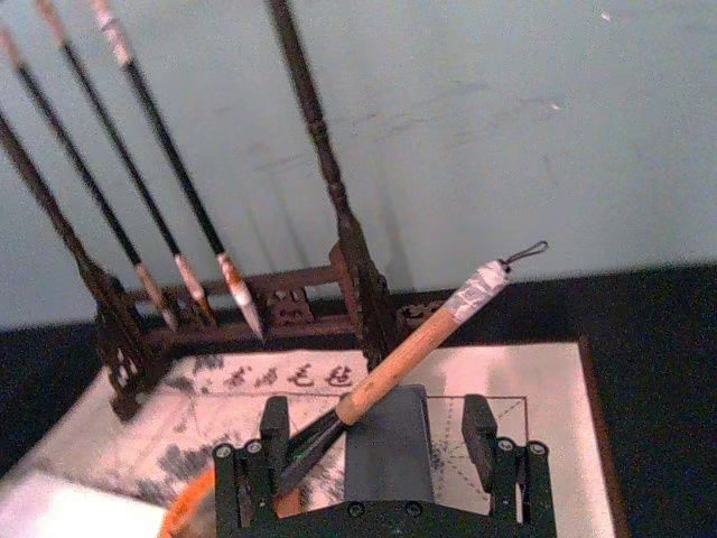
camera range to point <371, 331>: 323 millimetres
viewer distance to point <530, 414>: 290 millimetres
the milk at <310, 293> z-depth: Can't see any milk
